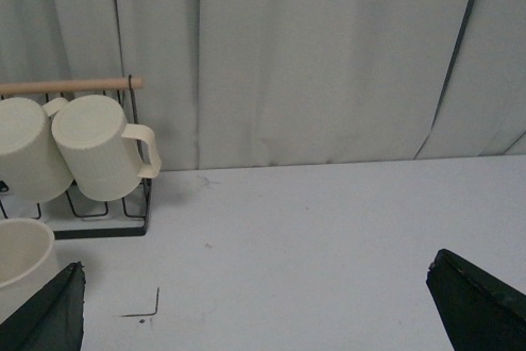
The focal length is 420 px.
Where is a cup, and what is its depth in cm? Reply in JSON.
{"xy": [12, 130], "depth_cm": 42.0}
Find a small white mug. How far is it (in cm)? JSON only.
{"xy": [95, 137], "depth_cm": 41.7}
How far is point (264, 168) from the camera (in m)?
0.66
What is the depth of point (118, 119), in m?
0.43
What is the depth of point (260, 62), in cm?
54.2
